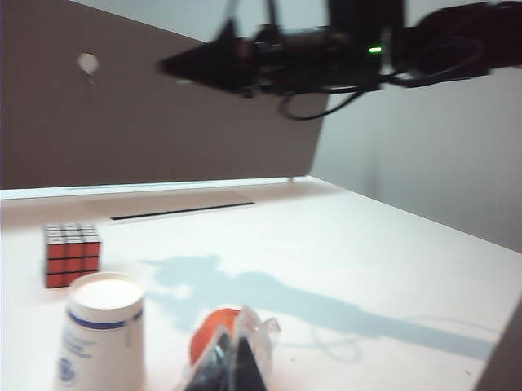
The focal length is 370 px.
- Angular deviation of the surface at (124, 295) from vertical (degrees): 88
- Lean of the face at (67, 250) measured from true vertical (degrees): 0
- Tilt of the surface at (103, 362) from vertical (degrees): 4
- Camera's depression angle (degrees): 16
